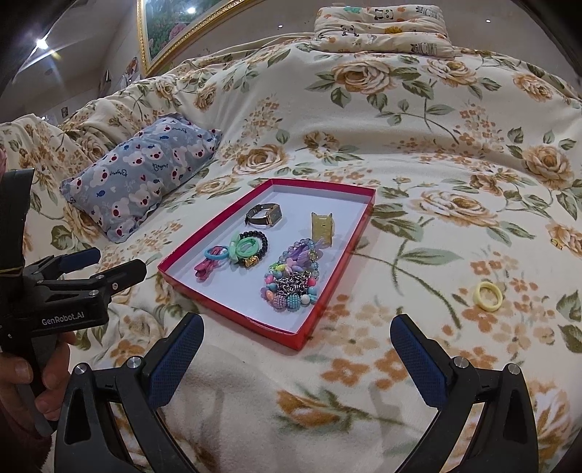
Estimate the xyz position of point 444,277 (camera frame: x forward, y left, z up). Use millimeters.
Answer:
(205, -164, -31)

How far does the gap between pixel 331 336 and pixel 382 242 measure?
0.155m

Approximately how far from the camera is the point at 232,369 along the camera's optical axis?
14.9 cm

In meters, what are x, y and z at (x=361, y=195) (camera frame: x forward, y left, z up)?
(0.366, -0.114, 0.093)

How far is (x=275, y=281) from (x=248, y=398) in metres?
0.131

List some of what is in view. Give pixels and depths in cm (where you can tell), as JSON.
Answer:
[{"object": "red tray", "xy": [232, 313], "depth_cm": 19.0}, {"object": "yellow ring", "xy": [489, 295]}]

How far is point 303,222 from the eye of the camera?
1.124ft

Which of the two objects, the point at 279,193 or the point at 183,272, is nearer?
the point at 183,272

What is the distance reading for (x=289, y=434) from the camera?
0.106 meters

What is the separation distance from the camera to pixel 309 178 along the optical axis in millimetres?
503

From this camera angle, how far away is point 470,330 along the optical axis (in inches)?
5.73

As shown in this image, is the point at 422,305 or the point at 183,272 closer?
the point at 422,305

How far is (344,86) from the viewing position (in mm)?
487

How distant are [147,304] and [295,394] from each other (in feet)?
0.842

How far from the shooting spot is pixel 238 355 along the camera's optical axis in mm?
173

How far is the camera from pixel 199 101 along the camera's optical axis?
2.403ft

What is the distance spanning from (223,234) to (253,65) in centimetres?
64.0

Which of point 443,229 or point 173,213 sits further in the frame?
point 173,213
